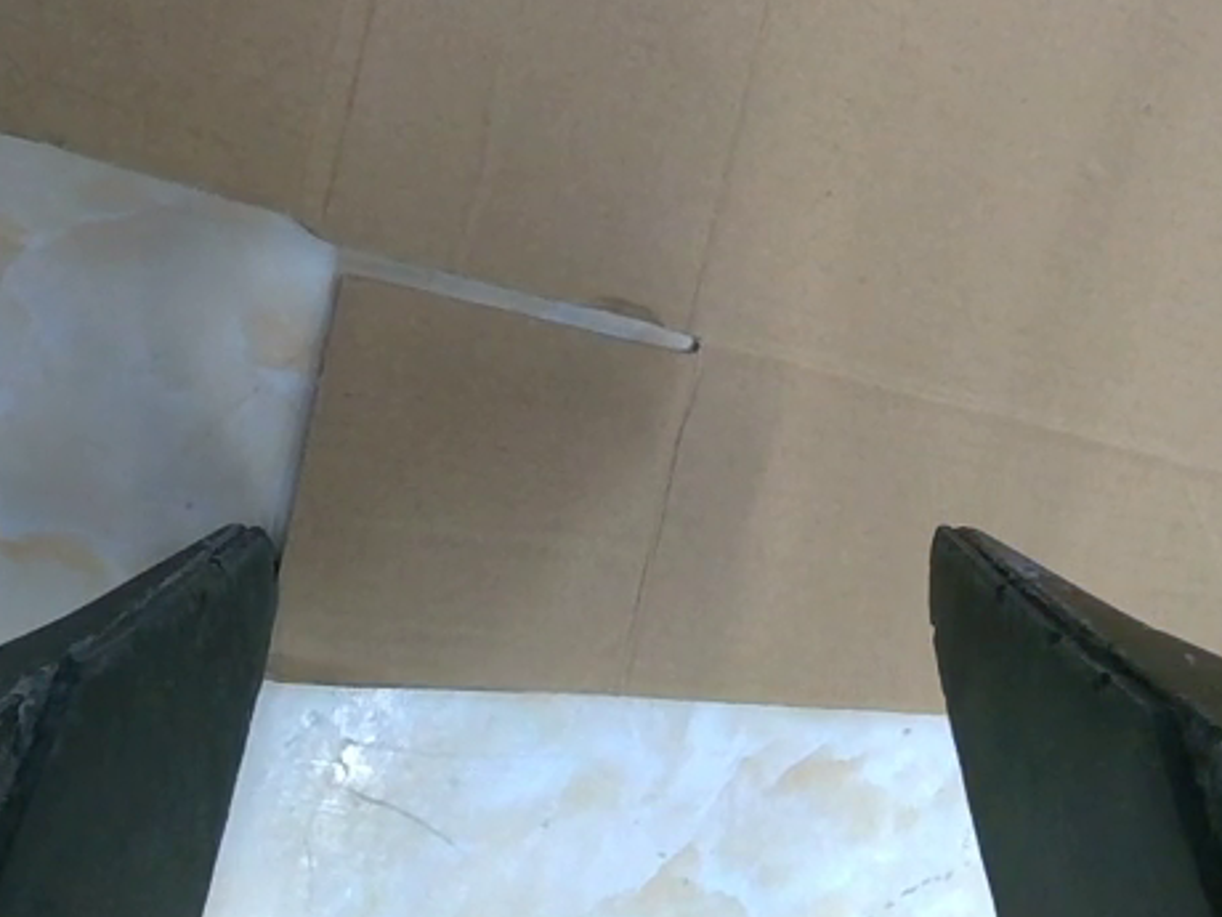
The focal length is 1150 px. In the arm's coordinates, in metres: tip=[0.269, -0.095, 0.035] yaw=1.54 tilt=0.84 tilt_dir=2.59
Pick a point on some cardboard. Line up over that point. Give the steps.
Cardboard: at (1058, 168)
Where the gripper would land: (516, 516)
Gap right in the image: about 0.110 m
Gap up in the image: about 0.053 m
Image right, in the arm's axes = (cos(yaw), sin(yaw)) = (cos(1.54), sin(1.54)) = (0.031, 1.000)
Image up, in the arm's axes = (-sin(yaw), cos(yaw)) = (-1.000, 0.031)
Move = gap right * image right + gap up * image up = 0.110 * (0.031, 1.000) + 0.053 * (-1.000, 0.031) = (-0.050, 0.112) m
New position = tip + move = (0.269, -0.095) + (-0.050, 0.112) = (0.219, 0.017) m
Distance to move = sqrt((-0.050)^2 + 0.112^2) = 0.123 m
Already lined up (within 0.02 m)? 0.123 >= 0.02, so no
